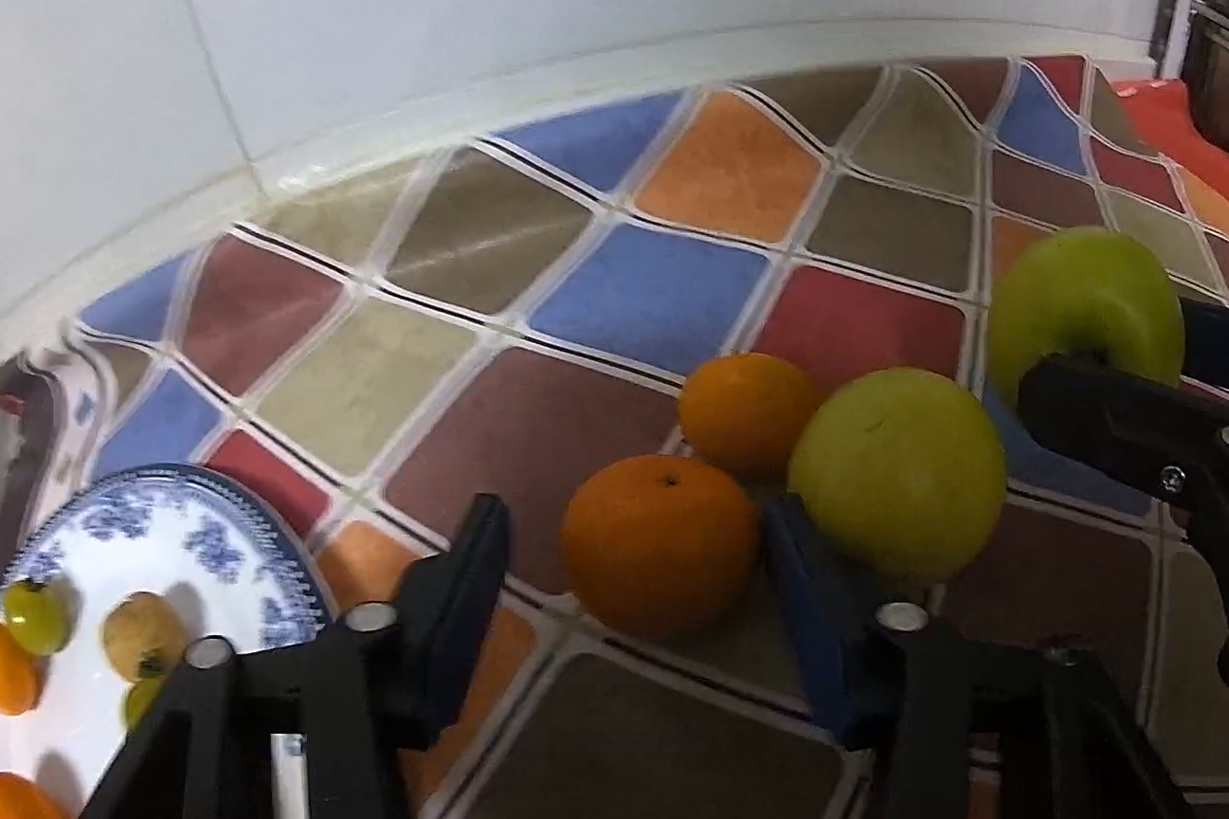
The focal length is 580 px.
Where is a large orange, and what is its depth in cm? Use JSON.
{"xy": [659, 533], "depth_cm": 10.3}
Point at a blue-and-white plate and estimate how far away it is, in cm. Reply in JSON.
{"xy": [180, 533], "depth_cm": 13.6}
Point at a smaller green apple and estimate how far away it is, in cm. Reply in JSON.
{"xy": [896, 468], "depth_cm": 9.6}
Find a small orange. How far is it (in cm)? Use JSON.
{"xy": [744, 409], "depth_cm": 13.6}
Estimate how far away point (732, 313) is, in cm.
19.5
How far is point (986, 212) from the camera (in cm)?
22.8
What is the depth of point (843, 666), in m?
0.066
